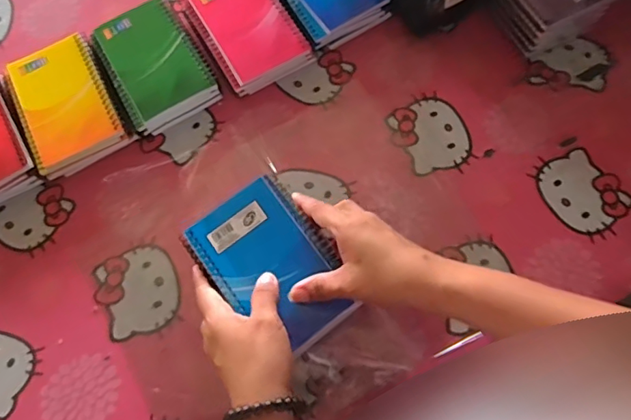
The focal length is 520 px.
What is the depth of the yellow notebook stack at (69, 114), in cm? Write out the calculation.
Opposite edges: (36, 51), (90, 165)
Real span: about 12.9 cm
Span in pixels = sqrt((90 - 36)^2 + (165 - 51)^2) = 126 px
Distance = focal length * real span / span in pixels = 520 * 12.9 / 126 = 53.2 cm
